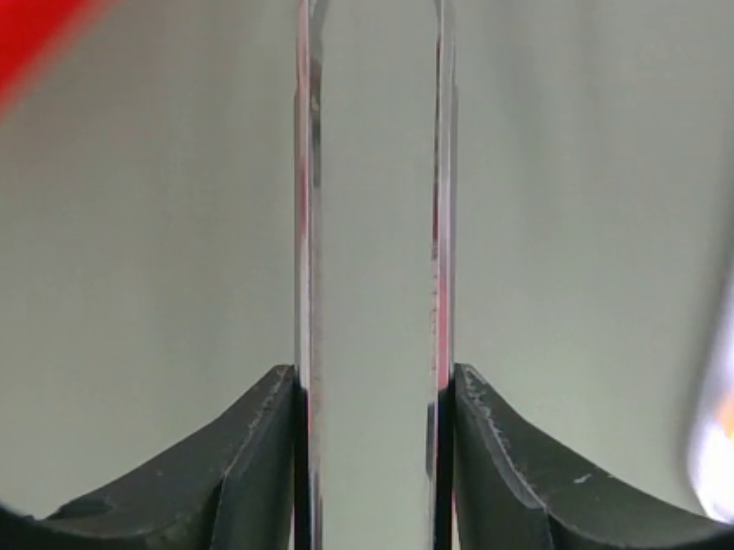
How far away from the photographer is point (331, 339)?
0.298 metres

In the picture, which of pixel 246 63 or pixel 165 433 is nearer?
pixel 246 63

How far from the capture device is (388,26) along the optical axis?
0.280m

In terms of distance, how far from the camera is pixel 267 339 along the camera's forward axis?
0.301 meters

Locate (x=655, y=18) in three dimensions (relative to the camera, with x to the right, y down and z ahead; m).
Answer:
(0.115, -0.102, 0.270)

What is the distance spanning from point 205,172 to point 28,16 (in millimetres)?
91

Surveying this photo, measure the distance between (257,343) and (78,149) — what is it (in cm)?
11.6

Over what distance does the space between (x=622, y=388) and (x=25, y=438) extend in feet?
0.906

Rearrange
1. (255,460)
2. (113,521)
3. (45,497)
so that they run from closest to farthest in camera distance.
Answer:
(113,521) → (255,460) → (45,497)

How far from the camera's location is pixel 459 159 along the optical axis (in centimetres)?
28.3

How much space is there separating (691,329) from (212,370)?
209 mm

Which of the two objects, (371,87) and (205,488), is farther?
(371,87)

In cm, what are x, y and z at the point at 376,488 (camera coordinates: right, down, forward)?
(0.4, 9.7, 30.4)

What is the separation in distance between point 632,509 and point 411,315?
0.222m

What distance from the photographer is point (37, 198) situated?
0.304 m

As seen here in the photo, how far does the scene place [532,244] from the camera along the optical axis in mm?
285

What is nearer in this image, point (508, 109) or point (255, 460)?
point (255, 460)

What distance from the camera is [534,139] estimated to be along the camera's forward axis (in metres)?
0.280

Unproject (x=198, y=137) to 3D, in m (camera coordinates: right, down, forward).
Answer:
(-0.073, -0.059, 0.293)

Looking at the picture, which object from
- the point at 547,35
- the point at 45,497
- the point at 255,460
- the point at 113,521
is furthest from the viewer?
the point at 45,497

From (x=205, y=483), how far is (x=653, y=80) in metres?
0.255

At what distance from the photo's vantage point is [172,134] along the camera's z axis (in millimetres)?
294

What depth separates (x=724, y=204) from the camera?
275 millimetres
